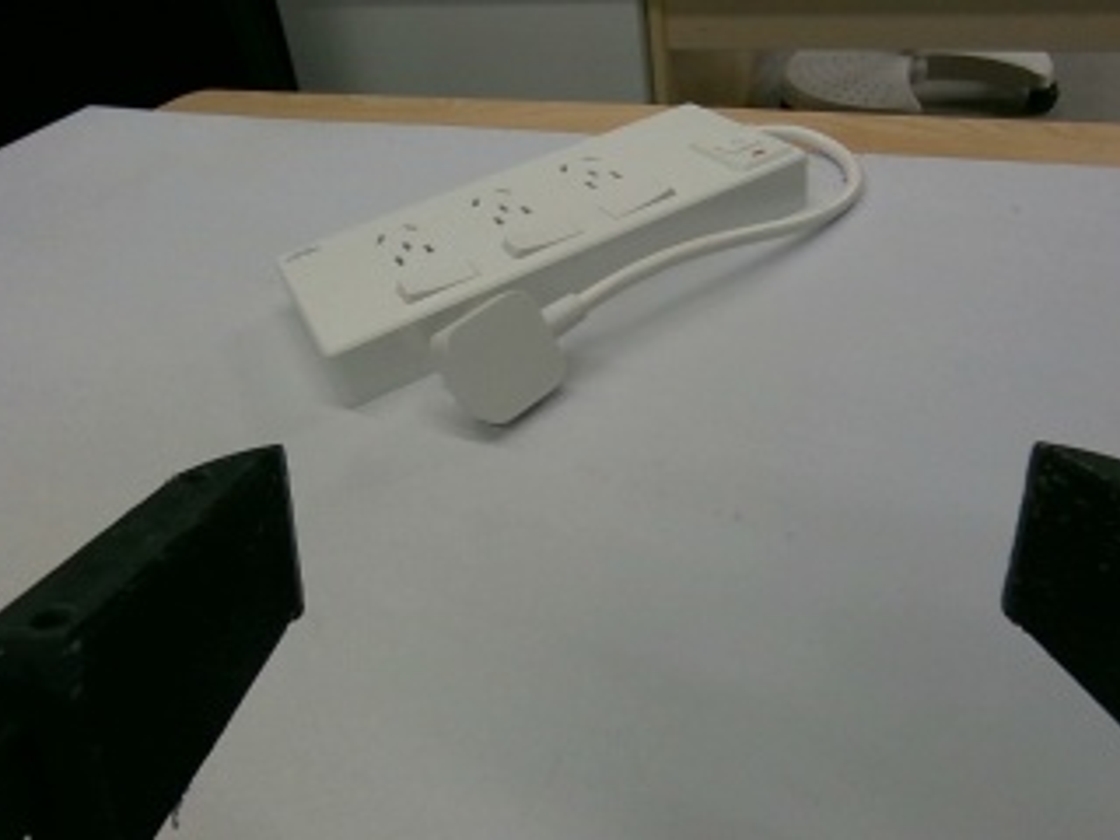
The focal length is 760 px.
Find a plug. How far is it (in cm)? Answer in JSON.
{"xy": [495, 351], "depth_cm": 24.3}
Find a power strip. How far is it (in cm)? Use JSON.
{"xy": [687, 176], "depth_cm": 31.8}
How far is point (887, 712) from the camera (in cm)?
16.7
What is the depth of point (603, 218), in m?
0.301
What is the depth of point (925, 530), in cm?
20.1
